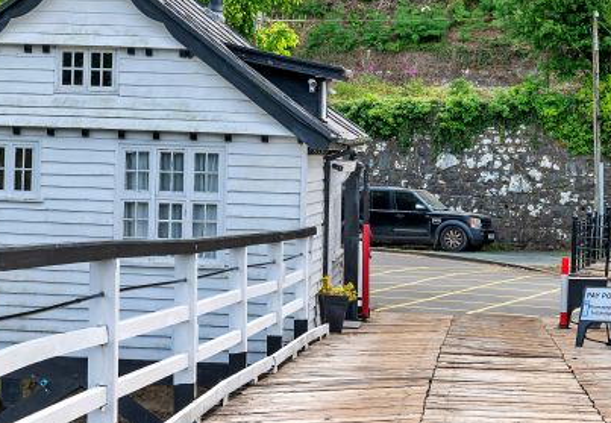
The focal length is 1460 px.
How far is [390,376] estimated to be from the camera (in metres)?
12.8

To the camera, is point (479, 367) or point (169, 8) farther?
point (169, 8)

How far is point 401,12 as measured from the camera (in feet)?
182

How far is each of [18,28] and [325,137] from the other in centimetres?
476

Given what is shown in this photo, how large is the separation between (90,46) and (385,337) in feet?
21.1

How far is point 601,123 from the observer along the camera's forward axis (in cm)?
4042

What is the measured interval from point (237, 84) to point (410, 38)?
111 ft

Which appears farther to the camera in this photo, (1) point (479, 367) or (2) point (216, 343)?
(1) point (479, 367)

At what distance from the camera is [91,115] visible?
20.9 m

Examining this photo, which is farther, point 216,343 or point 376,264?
point 376,264

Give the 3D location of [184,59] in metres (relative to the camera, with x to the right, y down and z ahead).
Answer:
(-1.74, -2.17, 20.91)

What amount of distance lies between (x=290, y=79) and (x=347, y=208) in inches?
83.0

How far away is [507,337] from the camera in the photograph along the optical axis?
736 inches

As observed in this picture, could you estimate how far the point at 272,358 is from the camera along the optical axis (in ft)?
42.6

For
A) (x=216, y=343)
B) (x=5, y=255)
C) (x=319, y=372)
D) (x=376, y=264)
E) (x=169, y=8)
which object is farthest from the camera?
(x=376, y=264)

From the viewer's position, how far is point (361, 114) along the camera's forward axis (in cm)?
4169

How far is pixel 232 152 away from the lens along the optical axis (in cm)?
2085

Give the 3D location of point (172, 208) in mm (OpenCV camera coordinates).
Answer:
(-1902, -43, 20858)

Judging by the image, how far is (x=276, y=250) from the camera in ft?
45.7

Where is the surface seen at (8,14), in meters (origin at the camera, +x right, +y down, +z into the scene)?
(-4.23, -2.81, 20.80)

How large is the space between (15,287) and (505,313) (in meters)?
8.75

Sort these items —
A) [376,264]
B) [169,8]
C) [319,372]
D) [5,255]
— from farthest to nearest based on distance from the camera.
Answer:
[376,264], [169,8], [319,372], [5,255]

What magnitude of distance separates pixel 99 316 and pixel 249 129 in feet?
43.5
